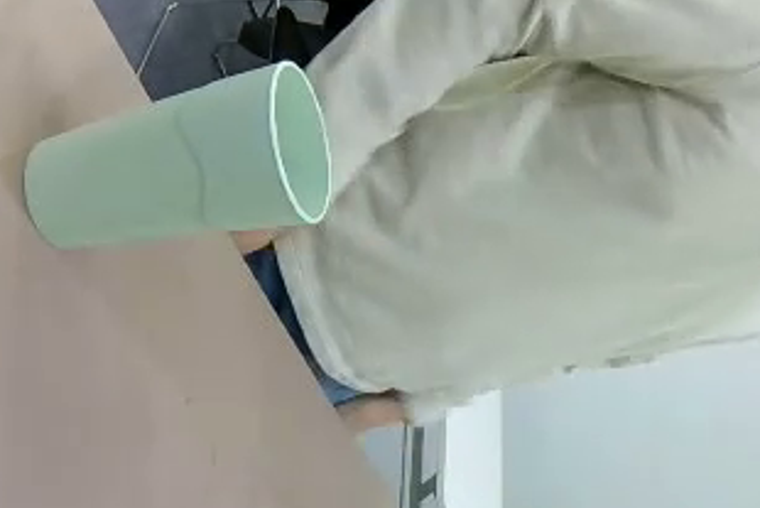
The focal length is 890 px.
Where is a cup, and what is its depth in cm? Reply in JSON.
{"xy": [187, 158], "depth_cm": 43.4}
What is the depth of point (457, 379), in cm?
101.0
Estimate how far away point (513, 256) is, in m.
0.871
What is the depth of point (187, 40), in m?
2.410
